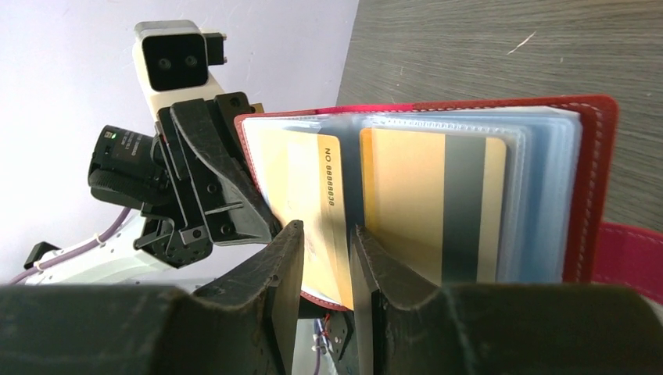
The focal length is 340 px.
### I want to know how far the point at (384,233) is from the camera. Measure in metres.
0.132 metres.

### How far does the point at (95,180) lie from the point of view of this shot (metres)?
0.272 metres.

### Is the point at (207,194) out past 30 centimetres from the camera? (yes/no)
No.

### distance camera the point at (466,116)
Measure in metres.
0.100 metres.

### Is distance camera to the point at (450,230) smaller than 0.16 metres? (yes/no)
Yes.

